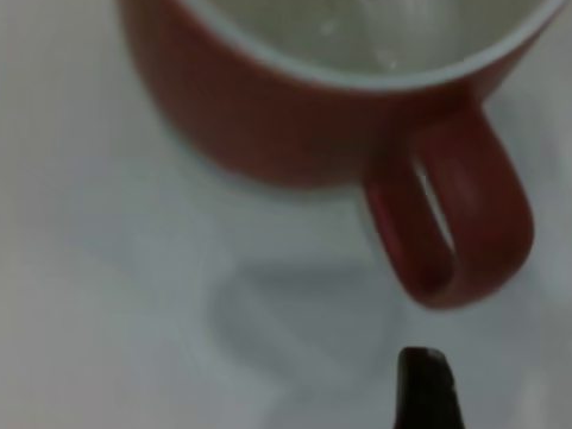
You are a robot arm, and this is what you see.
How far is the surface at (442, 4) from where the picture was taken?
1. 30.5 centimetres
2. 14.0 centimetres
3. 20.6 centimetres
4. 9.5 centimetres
3.

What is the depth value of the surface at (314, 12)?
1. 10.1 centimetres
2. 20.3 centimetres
2.

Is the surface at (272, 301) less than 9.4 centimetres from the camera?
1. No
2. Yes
1.

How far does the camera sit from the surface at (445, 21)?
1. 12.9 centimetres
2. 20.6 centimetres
2.

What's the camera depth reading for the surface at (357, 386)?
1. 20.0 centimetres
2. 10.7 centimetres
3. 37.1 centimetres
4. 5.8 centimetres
1.

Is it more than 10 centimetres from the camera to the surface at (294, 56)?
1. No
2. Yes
2.

